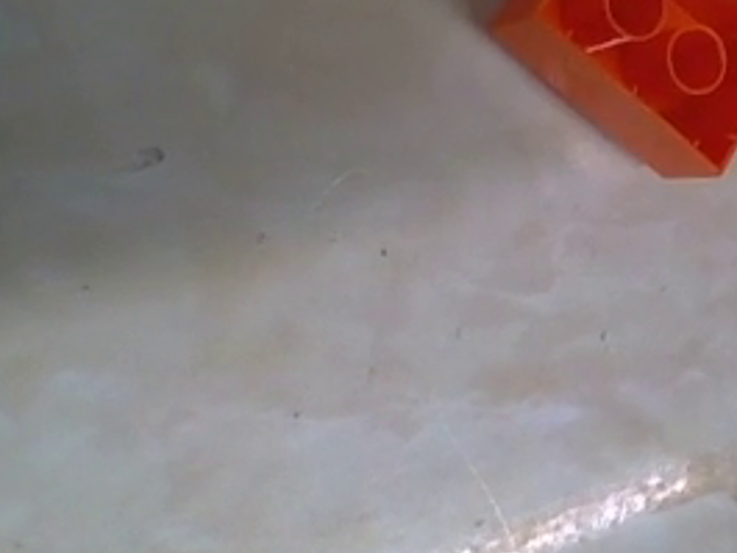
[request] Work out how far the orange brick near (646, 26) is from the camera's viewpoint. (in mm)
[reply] The depth is 190 mm.
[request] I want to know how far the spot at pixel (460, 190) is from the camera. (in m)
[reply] Estimated at 0.205 m.
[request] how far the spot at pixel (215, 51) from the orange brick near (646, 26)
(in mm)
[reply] 76 mm or so.
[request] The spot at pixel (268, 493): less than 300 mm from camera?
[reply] Yes
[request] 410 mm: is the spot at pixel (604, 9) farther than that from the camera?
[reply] No
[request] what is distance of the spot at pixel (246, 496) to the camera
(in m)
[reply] The spot at pixel (246, 496) sits about 0.196 m away.
